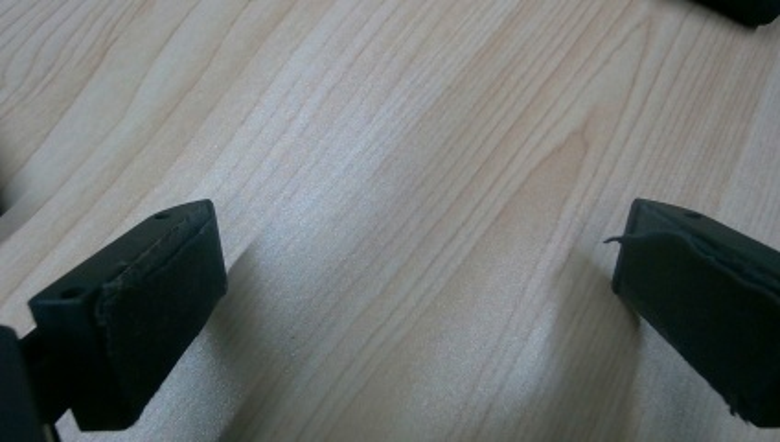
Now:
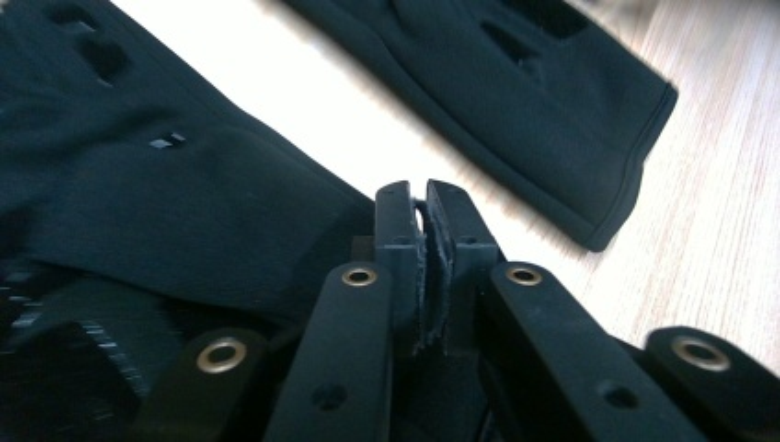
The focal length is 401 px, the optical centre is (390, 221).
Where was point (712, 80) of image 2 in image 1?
out of view
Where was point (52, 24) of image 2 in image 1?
out of view
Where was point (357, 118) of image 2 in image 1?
out of view
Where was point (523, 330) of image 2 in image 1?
on the gripper
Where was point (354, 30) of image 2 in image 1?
out of view
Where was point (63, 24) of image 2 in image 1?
out of view
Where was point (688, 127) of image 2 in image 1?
out of view
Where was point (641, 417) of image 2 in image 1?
on the gripper
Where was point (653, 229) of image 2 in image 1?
out of view
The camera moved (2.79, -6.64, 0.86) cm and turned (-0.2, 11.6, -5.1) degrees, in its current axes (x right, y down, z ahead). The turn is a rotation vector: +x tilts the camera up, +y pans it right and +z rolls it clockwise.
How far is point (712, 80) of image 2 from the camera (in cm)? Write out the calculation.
Same point in image 1: out of view, so can't triangulate
Depth by eye ≈ 20.0 cm
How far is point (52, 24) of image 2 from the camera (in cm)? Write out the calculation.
Same point in image 1: out of view, so can't triangulate
Depth by eye ≈ 12.2 cm
